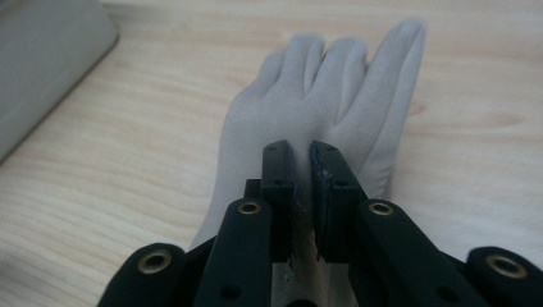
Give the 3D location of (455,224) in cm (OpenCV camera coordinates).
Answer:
(9.0, 3.5, 13.4)

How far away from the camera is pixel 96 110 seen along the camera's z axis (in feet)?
0.728

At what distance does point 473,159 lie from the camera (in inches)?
5.93

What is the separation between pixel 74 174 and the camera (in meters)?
0.189

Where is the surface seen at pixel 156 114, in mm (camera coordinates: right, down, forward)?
(-86, -29, 209)

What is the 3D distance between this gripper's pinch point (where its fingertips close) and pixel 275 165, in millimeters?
30

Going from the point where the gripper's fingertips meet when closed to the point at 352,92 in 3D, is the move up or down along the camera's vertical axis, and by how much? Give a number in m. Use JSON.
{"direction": "up", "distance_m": 0.032}

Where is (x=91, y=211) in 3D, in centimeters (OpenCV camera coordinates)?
(-11.1, 3.6, 17.1)

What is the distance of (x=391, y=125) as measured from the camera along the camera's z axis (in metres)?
0.111

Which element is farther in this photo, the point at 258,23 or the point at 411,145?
the point at 258,23

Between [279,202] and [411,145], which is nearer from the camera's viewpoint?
[279,202]

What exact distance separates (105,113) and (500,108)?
0.273 m

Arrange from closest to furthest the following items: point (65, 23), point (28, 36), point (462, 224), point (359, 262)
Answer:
point (359, 262), point (462, 224), point (28, 36), point (65, 23)

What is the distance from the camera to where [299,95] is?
0.118m

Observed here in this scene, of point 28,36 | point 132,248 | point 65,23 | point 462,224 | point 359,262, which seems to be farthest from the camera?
point 65,23

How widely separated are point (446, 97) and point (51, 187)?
0.266 m

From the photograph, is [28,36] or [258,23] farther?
[258,23]

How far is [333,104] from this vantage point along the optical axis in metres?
0.113

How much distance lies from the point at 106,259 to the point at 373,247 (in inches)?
5.95

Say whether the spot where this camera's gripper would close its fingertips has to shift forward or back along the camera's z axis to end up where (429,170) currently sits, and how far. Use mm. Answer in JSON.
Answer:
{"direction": "forward", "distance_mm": 39}

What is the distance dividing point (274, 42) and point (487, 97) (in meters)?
0.156

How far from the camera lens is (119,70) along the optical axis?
0.807 ft

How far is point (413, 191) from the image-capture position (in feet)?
0.480

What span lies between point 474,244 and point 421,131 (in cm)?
6.7

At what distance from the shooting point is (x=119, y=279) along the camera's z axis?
0.167 ft

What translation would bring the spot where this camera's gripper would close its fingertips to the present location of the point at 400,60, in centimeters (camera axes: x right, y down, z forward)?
(4.5, -4.5, 0.3)

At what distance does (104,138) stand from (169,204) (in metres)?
0.083
